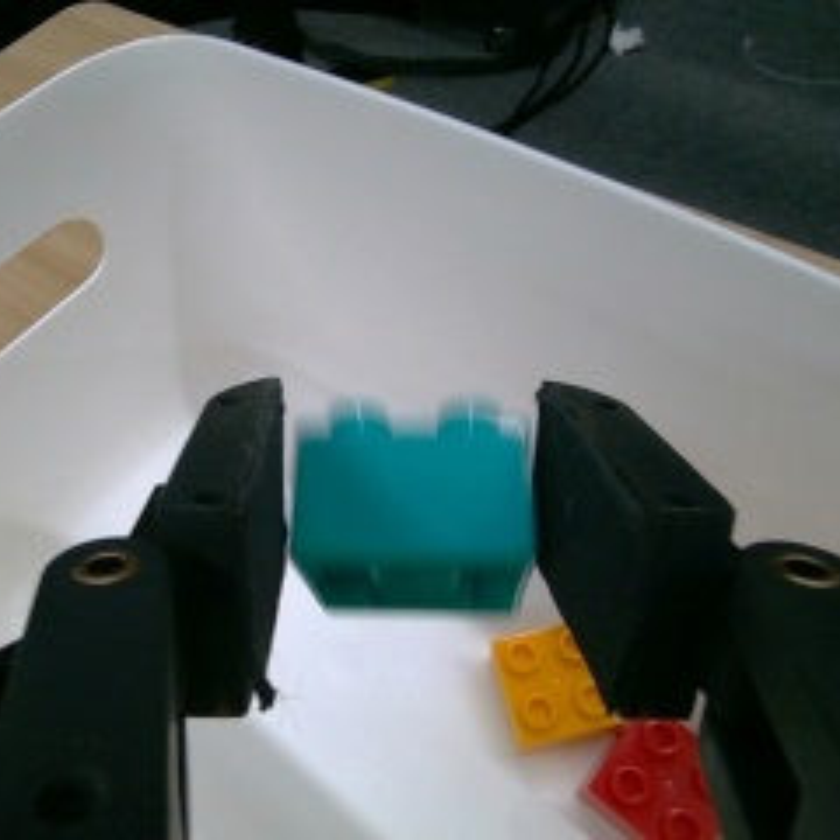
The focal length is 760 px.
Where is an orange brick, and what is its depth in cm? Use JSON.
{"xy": [554, 687], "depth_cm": 22.1}
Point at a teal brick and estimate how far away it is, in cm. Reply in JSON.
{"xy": [414, 509], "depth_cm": 9.6}
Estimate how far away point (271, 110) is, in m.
0.212
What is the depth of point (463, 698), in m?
0.245
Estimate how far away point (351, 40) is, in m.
1.576
